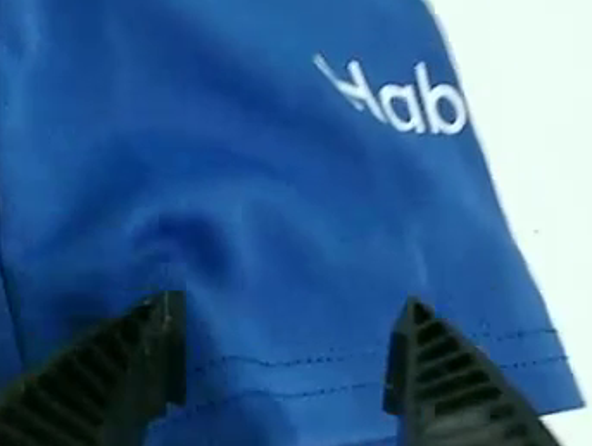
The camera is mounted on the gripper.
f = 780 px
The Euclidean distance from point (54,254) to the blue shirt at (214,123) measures 47 millimetres.
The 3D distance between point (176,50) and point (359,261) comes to 62 millimetres.
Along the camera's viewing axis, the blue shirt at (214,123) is 167 millimetres out.
